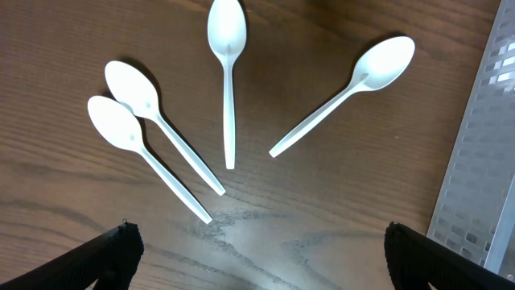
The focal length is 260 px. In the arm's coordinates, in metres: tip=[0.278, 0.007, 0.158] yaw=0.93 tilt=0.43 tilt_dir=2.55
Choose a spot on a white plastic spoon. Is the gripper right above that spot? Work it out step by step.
White plastic spoon: at (226, 20)
Going straight down, the gripper lands at: (262, 174)
Gap right in the image ~ -0.036 m
Gap up in the image ~ 0.148 m
Image right, in the arm's axes = (cos(yaw), sin(yaw)) = (cos(0.93), sin(0.93)) = (0.598, 0.802)
Image up, in the arm's axes = (-sin(yaw), cos(yaw)) = (-0.802, 0.598)
Move = gap right * image right + gap up * image up = -0.036 * (0.598, 0.802) + 0.148 * (-0.802, 0.598) = (-0.140, 0.060) m
New position = tip + move = (0.278, 0.007) + (-0.140, 0.060) = (0.138, 0.067) m
Distance to move = sqrt((-0.140)**2 + 0.060**2) = 0.152 m
Lined up (within 0.02 m)? 0.152 >= 0.02, so no
